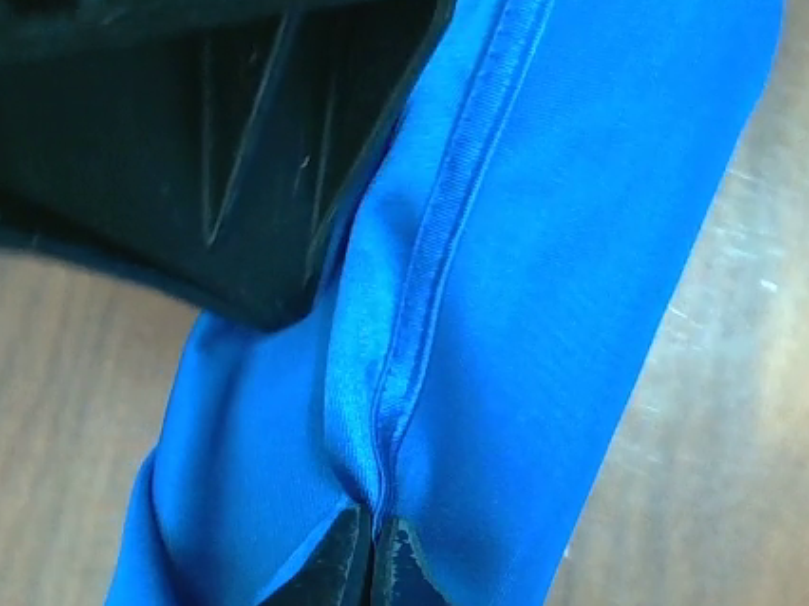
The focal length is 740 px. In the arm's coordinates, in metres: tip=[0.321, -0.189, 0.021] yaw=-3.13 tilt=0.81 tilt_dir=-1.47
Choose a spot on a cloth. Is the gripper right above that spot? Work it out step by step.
Cloth: pixel (451, 386)
Going straight down, the gripper lands at: (384, 523)
Error right in the image: about 0.014 m
Error up in the image: about 0.029 m
Image right, in the arm's axes = (cos(yaw), sin(yaw)) = (cos(-3.13), sin(-3.13)) = (-1.000, -0.012)
Image up, in the arm's axes = (-sin(yaw), cos(yaw)) = (0.012, -1.000)
Move = error right * image right + error up * image up = 0.014 * (-1.000, -0.012) + 0.029 * (0.012, -1.000) = (-0.014, -0.029) m
New position = tip + move = (0.321, -0.189) + (-0.014, -0.029) = (0.307, -0.218) m
Distance to move = sqrt((-0.014)^2 + (-0.029)^2) = 0.032 m
Lined up (within 0.02 m)? 0.032 >= 0.02, so no
